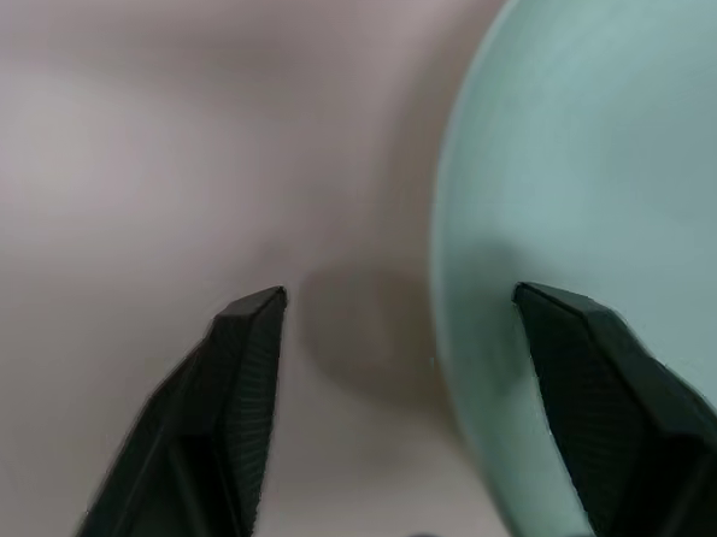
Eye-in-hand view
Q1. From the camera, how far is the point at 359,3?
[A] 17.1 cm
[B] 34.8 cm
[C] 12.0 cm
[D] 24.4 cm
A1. [C]

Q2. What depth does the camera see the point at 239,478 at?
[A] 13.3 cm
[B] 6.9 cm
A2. [B]

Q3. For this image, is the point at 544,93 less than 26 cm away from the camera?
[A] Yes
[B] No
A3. [A]

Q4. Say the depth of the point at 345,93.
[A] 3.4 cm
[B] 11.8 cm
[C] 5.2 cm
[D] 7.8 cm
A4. [B]

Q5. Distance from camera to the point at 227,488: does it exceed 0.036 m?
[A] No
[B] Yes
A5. [B]

